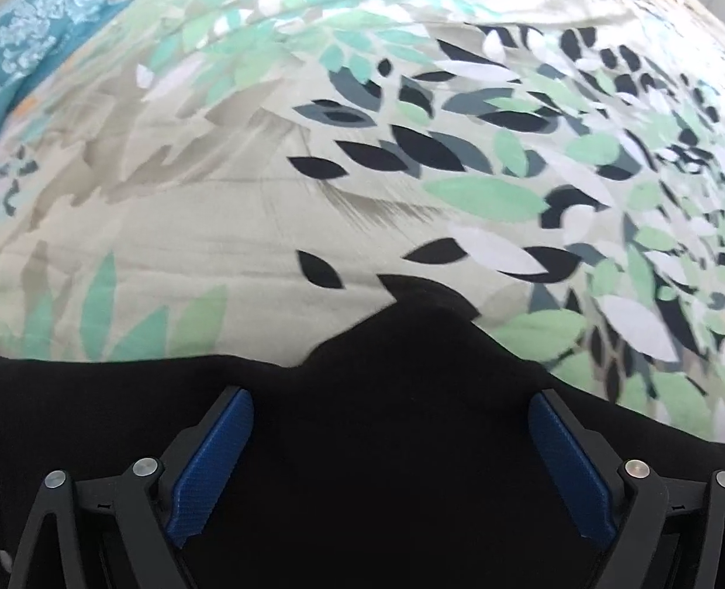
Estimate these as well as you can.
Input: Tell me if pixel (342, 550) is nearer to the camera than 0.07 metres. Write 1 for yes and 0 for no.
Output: 0
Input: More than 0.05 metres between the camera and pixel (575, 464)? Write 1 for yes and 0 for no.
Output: 1
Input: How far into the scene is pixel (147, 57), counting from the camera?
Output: Estimated at 0.223 metres.
